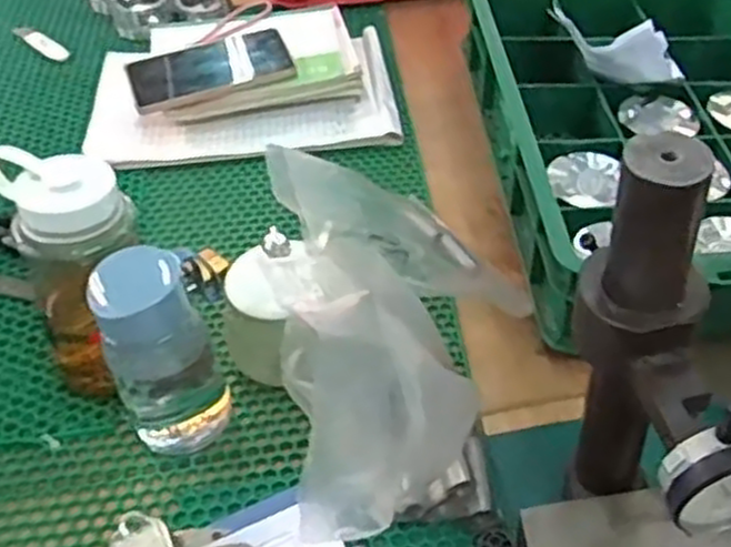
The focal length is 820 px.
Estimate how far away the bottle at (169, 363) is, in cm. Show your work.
Edges: (119, 250), (194, 453)
Real size ≈ 14.7 cm
Apparent size = √((194 − 119)² + (453 − 250)²) = 216 px
Distance from the camera = focal length × real size ÷ apparent size = 820 × 14.7 ÷ 216 = 55.8 cm
